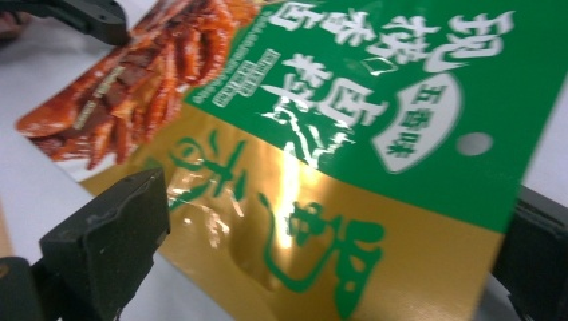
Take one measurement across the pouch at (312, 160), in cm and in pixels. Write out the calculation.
Physical span ≈ 15.5 cm
Opposite edges: (129, 160), (528, 160)
Apparent span = 528 − 129 = 399 px
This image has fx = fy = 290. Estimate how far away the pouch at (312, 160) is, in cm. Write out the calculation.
Depth = focal length × physical span / apparent span = 290 × 15.5 / 399 = 11.3 cm
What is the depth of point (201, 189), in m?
0.120
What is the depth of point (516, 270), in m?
0.068
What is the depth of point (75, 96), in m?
0.171
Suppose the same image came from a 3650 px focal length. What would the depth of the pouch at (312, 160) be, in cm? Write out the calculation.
Depth = focal length × physical span / apparent span = 3650 × 15.5 / 399 = 141.8 cm
